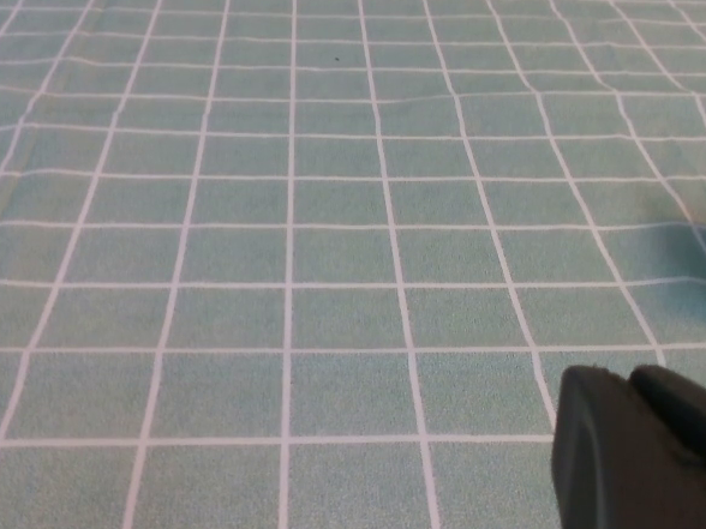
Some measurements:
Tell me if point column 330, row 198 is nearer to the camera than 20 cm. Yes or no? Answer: No.
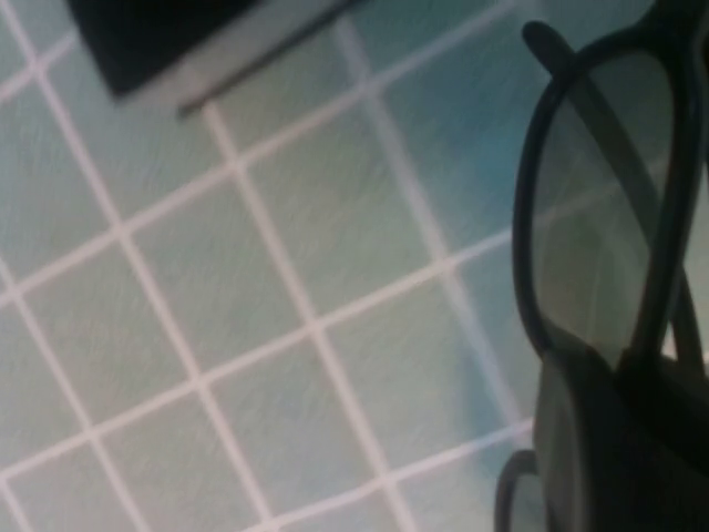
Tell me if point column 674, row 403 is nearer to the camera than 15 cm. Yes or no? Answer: Yes.
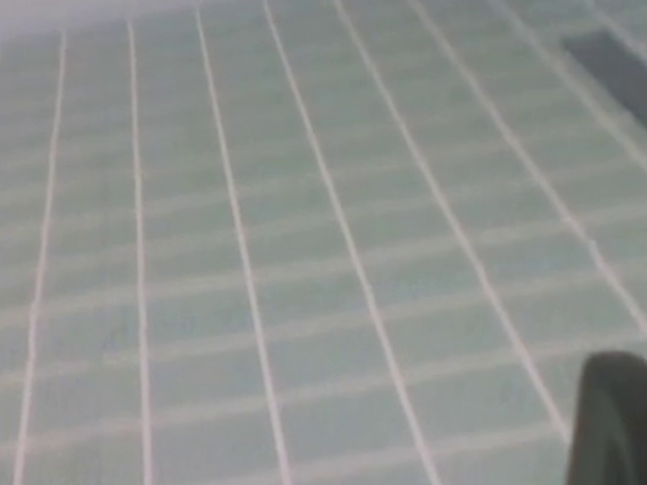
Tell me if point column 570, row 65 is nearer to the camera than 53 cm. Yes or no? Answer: No.
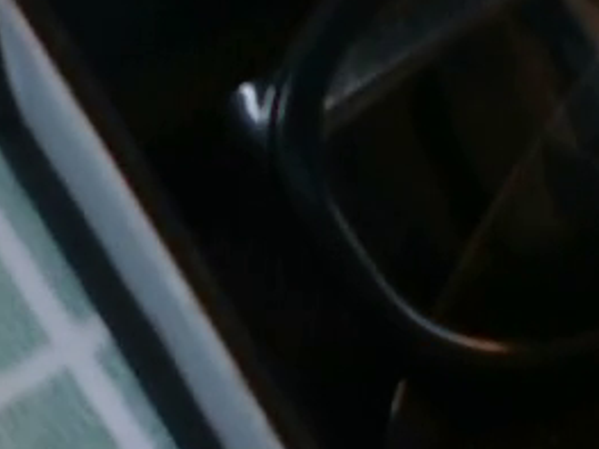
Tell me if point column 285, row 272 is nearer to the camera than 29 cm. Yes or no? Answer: Yes.
